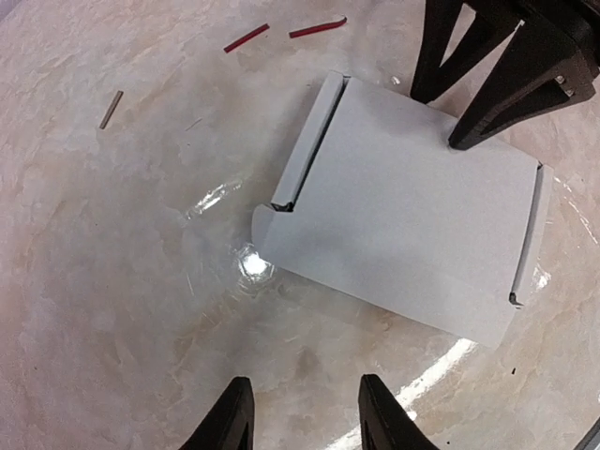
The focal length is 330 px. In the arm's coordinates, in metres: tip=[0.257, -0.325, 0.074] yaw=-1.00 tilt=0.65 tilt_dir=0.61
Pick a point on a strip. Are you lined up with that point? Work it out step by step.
Strip: pixel (261, 28)
Where the gripper would land if lowered vertically: (308, 350)
Error right in the picture ≈ -0.026 m
Error up in the picture ≈ 0.203 m
Picture right, in the arm's axes = (cos(yaw), sin(yaw)) = (cos(-1.00), sin(-1.00)) = (0.540, -0.841)
Picture up, in the arm's axes = (-sin(yaw), cos(yaw)) = (0.841, 0.540)
Move = error right × picture right + error up × picture up = -0.026 × (0.540, -0.841) + 0.203 × (0.841, 0.540) = (0.157, 0.131) m
Target = tip + move = (0.257, -0.325) + (0.157, 0.131) = (0.414, -0.194) m
Distance to move = √(0.157² + 0.131²) = 0.204 m
Lined up (within 0.02 m)? 0.204 ≥ 0.02, so no
